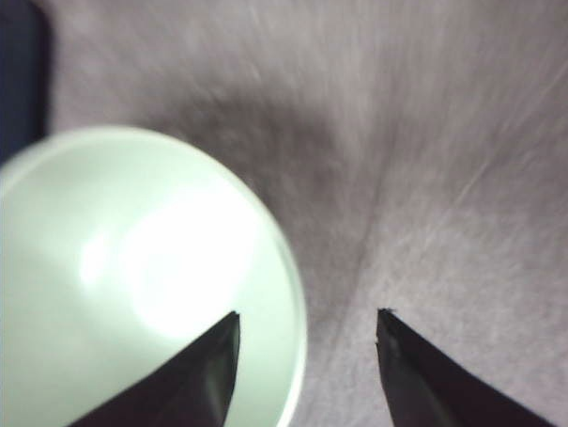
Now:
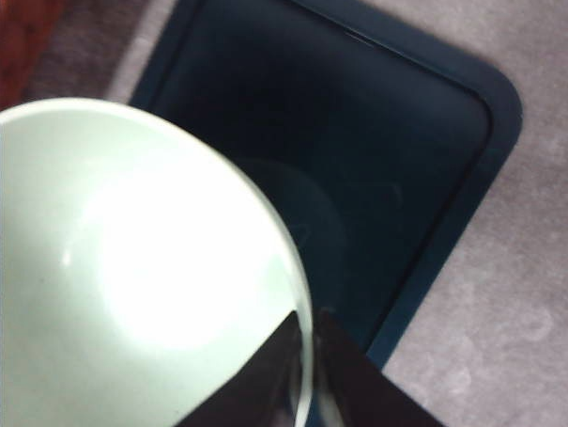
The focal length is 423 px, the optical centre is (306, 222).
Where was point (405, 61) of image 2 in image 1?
out of view
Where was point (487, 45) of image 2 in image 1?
out of view
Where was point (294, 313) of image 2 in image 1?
on the gripper
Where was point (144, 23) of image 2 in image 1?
out of view
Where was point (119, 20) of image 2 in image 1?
out of view
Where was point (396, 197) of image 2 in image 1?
out of view
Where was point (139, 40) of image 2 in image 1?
out of view
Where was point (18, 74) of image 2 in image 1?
out of view
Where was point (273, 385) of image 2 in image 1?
on the gripper
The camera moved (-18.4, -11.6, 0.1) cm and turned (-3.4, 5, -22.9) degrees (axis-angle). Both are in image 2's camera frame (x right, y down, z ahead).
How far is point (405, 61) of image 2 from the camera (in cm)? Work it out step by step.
Match in image 1: out of view, so can't triangulate
Depth by eye ≈ 18.1 cm
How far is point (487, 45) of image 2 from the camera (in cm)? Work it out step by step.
Match in image 1: out of view, so can't triangulate
Depth by eye ≈ 18.1 cm
